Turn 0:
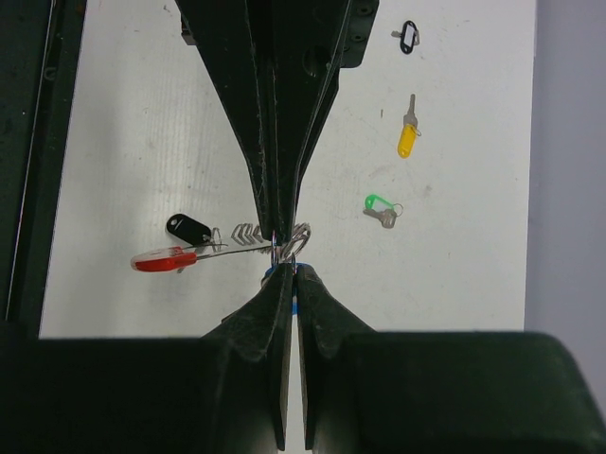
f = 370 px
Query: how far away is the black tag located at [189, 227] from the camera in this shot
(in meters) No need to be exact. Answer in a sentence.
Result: The black tag located at [189, 227] sits about 0.36 m away.
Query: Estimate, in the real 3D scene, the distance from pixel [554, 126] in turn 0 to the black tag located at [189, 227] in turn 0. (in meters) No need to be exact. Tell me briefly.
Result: approx 0.66 m
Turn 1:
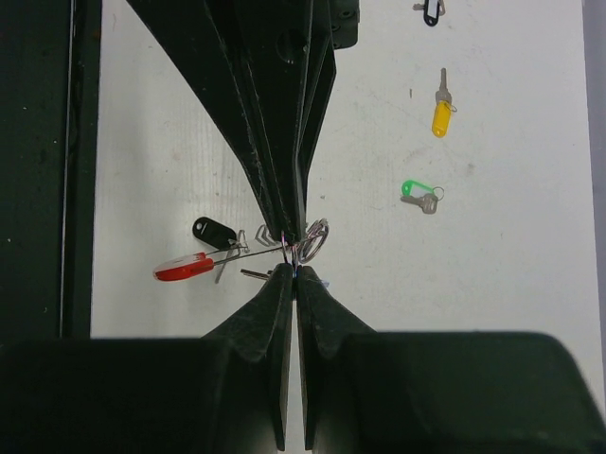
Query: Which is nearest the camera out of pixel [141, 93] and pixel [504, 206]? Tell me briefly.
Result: Pixel [141, 93], it seems.
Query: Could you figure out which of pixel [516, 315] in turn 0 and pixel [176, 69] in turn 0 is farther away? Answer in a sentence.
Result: That's pixel [516, 315] in turn 0.
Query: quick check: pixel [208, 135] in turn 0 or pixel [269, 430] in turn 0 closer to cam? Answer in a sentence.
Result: That's pixel [269, 430] in turn 0.
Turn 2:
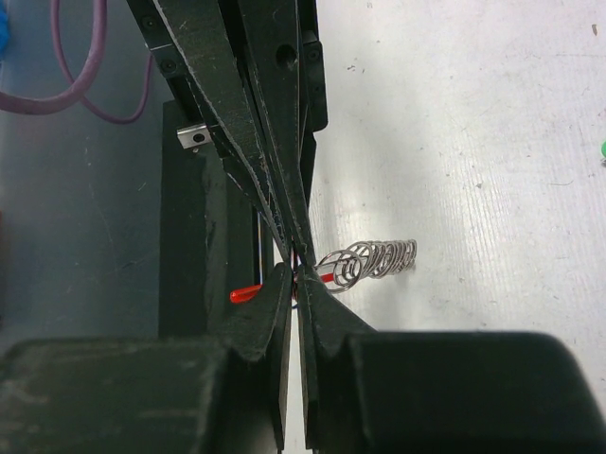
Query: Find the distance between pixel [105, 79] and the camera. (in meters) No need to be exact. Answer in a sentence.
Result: It's about 0.58 m away.
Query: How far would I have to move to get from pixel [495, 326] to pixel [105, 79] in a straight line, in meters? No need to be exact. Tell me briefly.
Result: About 0.63 m, straight-line.
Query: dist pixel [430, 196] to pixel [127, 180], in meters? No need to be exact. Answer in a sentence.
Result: I get 0.40 m.
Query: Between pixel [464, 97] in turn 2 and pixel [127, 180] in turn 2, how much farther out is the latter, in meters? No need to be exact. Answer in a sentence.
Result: It's 0.14 m deeper.
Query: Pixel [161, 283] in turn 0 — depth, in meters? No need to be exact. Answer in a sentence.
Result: It's roughly 0.35 m from the lens.
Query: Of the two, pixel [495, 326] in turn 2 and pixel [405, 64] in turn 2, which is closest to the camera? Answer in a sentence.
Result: Pixel [495, 326] in turn 2 is nearer.
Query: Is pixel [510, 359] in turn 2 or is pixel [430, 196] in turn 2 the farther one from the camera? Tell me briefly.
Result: Pixel [430, 196] in turn 2, by depth.
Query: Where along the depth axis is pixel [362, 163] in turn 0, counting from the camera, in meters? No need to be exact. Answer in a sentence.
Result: That's 0.47 m.
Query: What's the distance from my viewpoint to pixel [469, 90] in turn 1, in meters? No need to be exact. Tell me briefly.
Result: Depth: 0.50 m.
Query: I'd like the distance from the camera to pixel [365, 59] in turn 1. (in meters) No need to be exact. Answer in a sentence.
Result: I'd estimate 0.44 m.
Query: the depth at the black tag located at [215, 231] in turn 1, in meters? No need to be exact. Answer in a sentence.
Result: It's about 0.36 m away.
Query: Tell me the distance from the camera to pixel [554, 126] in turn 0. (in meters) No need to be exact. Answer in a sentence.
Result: It's 0.66 m away.
